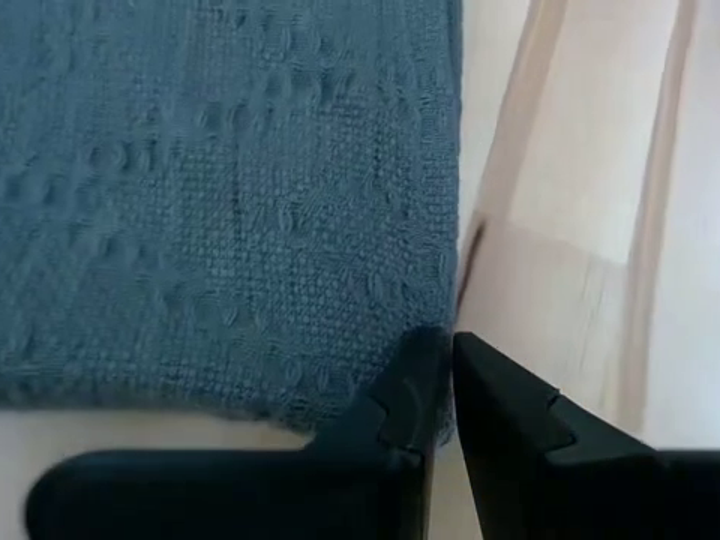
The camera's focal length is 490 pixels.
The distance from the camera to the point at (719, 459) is 3 cm.
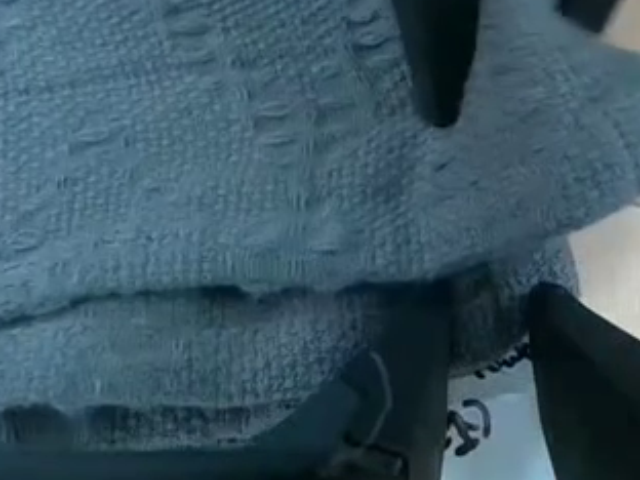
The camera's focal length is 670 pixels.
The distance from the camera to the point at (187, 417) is 11 cm.
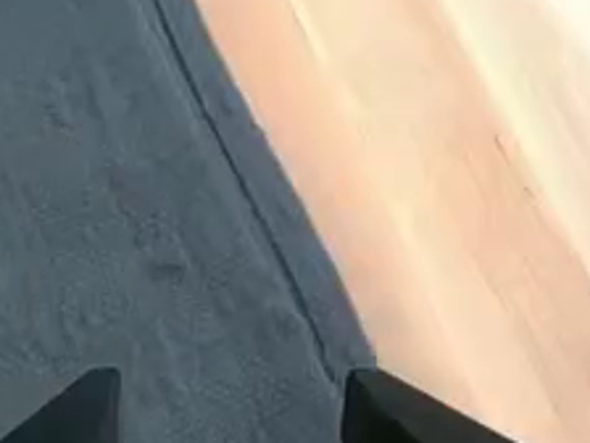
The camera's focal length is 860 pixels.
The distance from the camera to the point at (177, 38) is 23 cm.
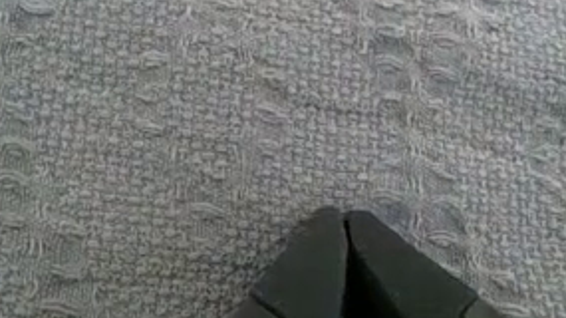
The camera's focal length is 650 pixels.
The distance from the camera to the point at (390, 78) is 12 cm.
